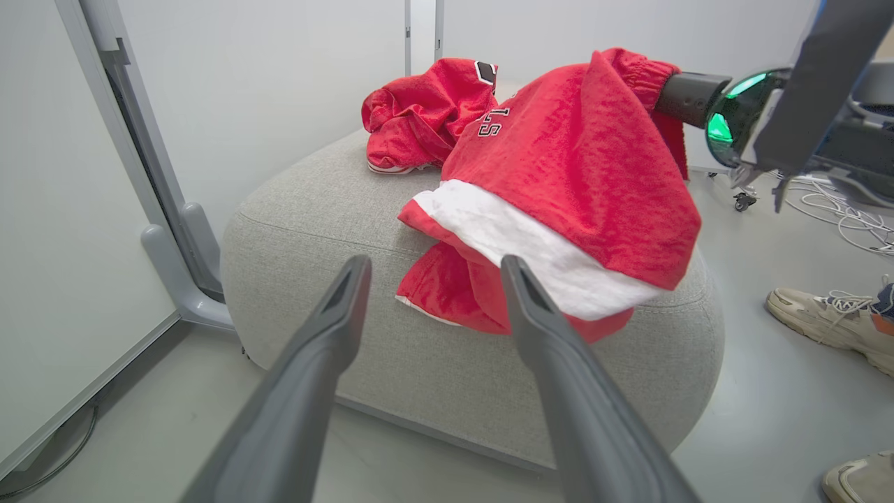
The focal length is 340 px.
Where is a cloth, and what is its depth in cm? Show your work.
Location: (417, 112)
Edges: (426, 71), (439, 166)
Size in the image = sqrt((439 - 426)^2 + (166 - 71)^2) = 96 px
Real size ≈ 10.2 cm
Depth = focal length * real size / size in the image = 340 * 10.2 / 96 = 36.1 cm
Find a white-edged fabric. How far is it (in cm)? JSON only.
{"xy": [591, 290], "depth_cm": 16.7}
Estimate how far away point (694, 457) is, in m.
0.471
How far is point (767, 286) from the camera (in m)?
0.794
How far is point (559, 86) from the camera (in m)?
0.198
